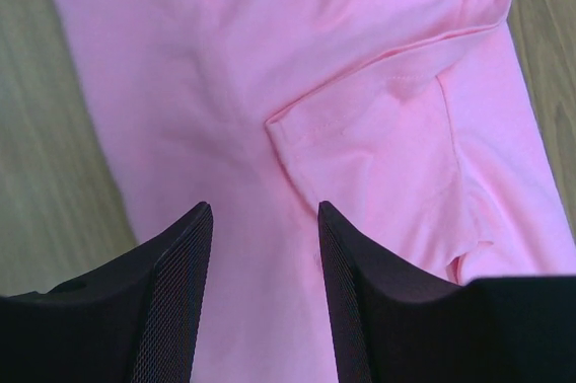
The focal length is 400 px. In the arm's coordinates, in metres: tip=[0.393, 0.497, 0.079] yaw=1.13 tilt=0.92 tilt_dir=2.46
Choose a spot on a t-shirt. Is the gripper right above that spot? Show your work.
T-shirt: pixel (286, 45)
Where the gripper would land: (239, 199)
Offset right in the image: about 0.025 m
Offset up in the image: about 0.077 m
Image right, in the arm's axes = (cos(yaw), sin(yaw)) = (cos(1.13), sin(1.13)) = (0.427, 0.904)
Image up, in the arm's axes = (-sin(yaw), cos(yaw)) = (-0.904, 0.427)
Move = offset right * image right + offset up * image up = 0.025 * (0.427, 0.904) + 0.077 * (-0.904, 0.427) = (-0.059, 0.055) m
Target = tip + move = (0.393, 0.497) + (-0.059, 0.055) = (0.334, 0.552) m
Length of the move = sqrt((-0.059)^2 + 0.055^2) = 0.081 m
Lined up (within 0.02 m)? 0.081 >= 0.02, so no
